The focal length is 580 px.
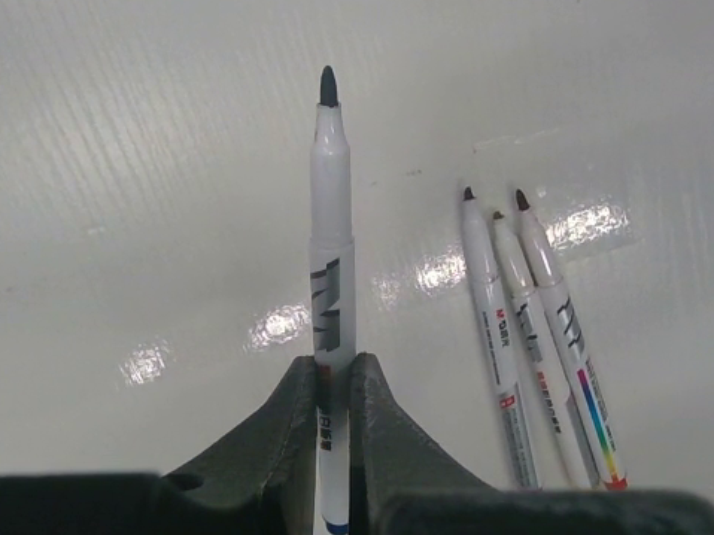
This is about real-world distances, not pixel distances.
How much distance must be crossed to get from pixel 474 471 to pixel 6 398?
17.9cm

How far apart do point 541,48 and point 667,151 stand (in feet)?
0.190

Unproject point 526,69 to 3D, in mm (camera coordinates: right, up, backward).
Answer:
(54, 63, -184)

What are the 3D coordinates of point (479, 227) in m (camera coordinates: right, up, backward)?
(0.041, 0.014, -0.195)

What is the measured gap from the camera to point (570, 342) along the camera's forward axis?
20.7 cm

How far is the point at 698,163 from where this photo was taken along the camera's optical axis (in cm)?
19.8

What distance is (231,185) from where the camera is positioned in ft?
0.622

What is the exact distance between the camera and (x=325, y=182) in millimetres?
120

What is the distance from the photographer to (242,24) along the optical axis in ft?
0.572

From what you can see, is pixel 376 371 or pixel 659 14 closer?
pixel 376 371

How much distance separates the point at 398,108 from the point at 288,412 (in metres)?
0.115

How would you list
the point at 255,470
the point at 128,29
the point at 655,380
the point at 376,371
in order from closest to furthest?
the point at 255,470
the point at 376,371
the point at 128,29
the point at 655,380

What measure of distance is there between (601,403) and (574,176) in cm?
8.8

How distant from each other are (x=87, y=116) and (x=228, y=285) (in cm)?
6.9

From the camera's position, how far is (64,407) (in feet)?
0.694

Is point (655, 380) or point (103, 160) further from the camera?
point (655, 380)

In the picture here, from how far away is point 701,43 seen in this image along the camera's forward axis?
185 mm

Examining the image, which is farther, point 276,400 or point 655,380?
point 655,380

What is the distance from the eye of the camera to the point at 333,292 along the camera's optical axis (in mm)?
131

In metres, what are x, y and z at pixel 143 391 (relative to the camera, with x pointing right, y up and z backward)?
(-0.078, -0.045, -0.212)

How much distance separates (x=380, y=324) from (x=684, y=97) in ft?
0.422

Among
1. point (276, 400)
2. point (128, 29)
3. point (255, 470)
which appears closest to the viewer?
point (255, 470)

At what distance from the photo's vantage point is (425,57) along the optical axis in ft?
0.593
